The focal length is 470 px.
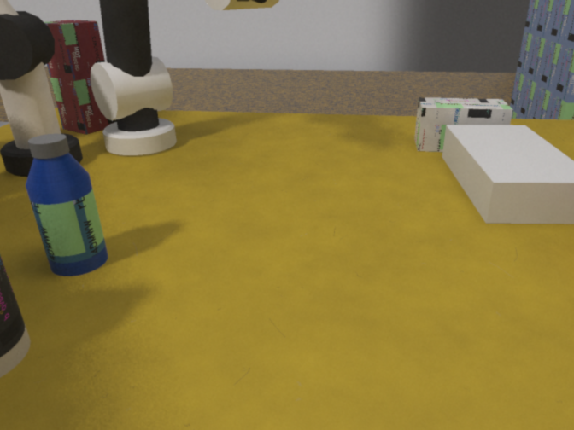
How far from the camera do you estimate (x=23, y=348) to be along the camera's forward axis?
1.176 ft

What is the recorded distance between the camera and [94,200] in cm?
45.2

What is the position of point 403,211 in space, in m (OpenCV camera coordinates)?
(0.141, -0.005, 0.558)

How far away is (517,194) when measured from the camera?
0.506 metres

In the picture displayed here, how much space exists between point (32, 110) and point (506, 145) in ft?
2.121

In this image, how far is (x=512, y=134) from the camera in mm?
649

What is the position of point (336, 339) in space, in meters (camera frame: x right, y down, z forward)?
(0.039, 0.097, 0.363)

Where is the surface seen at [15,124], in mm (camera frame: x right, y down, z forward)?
(-378, -126, 673)

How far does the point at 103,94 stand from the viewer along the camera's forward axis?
0.730m

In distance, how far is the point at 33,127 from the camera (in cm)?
67.5

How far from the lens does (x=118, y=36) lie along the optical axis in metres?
0.681

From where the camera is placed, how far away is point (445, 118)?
716 mm

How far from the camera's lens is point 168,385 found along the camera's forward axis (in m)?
0.329

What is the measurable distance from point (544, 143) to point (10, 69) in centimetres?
70.7

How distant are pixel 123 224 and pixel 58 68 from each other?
1.454 feet
